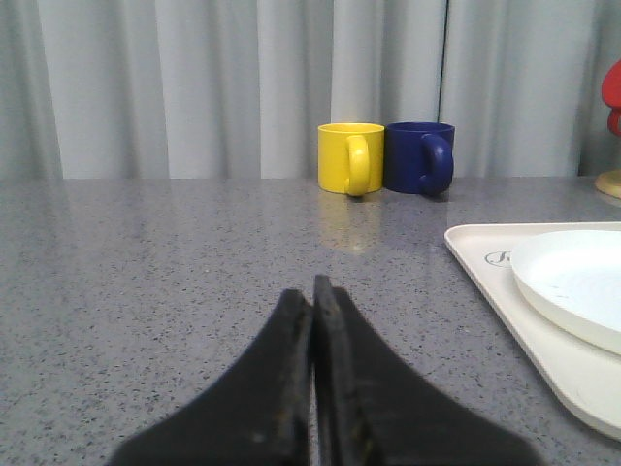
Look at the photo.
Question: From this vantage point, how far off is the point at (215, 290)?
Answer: 0.364m

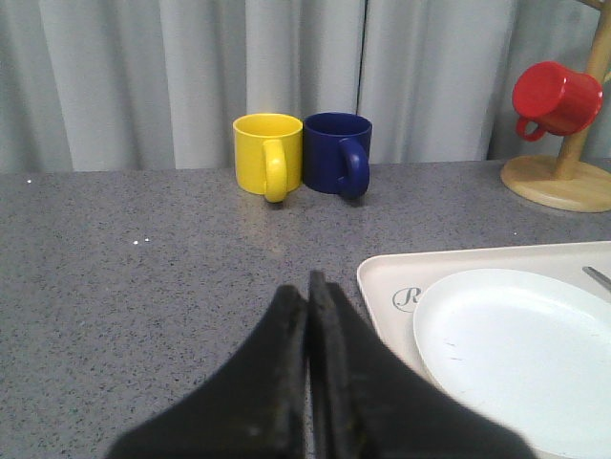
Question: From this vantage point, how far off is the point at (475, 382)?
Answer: 0.346m

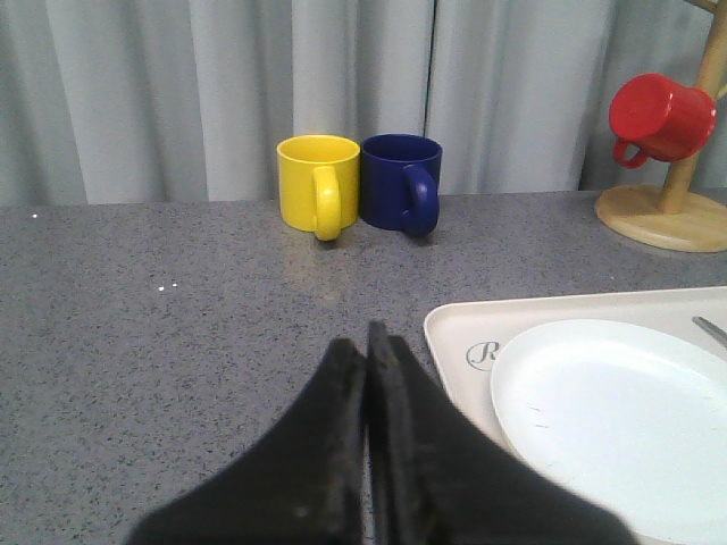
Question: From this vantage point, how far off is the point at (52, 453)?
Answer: 0.343m

